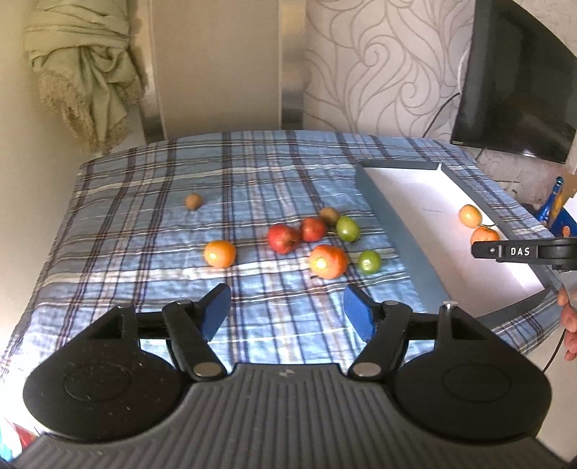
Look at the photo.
Query: Planning a pinch grasp: is the oval orange fruit at (219,253) narrower than the 10 mm finger gap? True or false?
Result: False.
